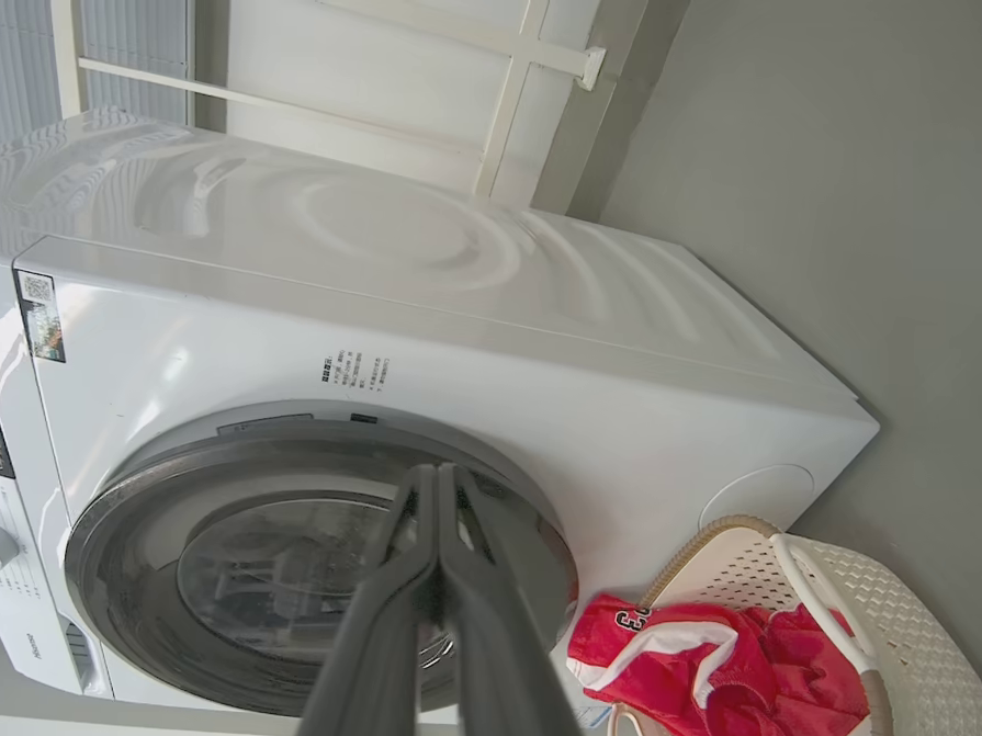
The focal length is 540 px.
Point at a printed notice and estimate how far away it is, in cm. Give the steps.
Position in the image: (356, 371)
Edges: (323, 363), (387, 376)
Size in pixels = sqrt((387 - 323)^2 + (376 - 363)^2) = 65 px
Actual size: about 5.1 cm
Distance = focal length * actual size / size in pixels = 540 * 5.1 / 65 = 42.4 cm
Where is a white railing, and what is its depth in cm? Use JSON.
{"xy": [511, 42], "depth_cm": 109.5}
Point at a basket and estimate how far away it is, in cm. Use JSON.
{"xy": [745, 566], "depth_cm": 53.3}
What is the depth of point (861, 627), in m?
0.35
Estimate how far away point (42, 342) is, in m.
0.40
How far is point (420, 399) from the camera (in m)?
0.43
